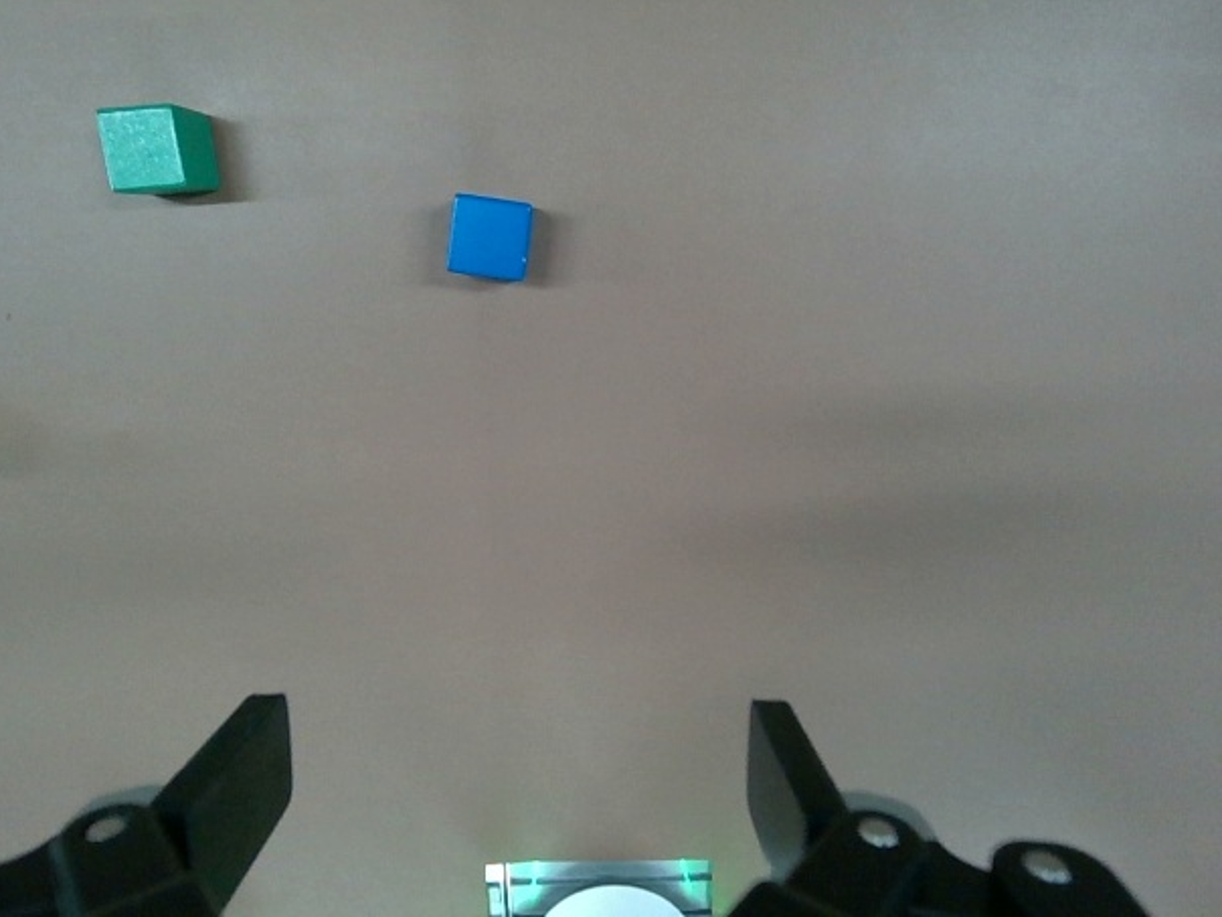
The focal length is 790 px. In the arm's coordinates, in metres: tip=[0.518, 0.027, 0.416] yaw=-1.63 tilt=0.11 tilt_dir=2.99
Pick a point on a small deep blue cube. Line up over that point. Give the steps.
Small deep blue cube: pixel (490, 227)
Spot straight below the gripper: (565, 388)
Gap right in the picture: about -0.046 m
Gap up in the picture: about 0.112 m
Picture right, in the arm's axes = (cos(yaw), sin(yaw)) = (cos(-1.63), sin(-1.63)) = (-0.059, -0.998)
Picture up, in the arm's axes = (-sin(yaw), cos(yaw)) = (0.998, -0.059)
Move = gap right * picture right + gap up * picture up = -0.046 * (-0.059, -0.998) + 0.112 * (0.998, -0.059) = (0.114, 0.039) m
Target = tip + move = (0.518, 0.027) + (0.114, 0.039) = (0.632, 0.066) m
Distance to move = sqrt(0.114^2 + 0.039^2) = 0.120 m
Already lined up (within 0.02 m)? 0.120 >= 0.02, so no
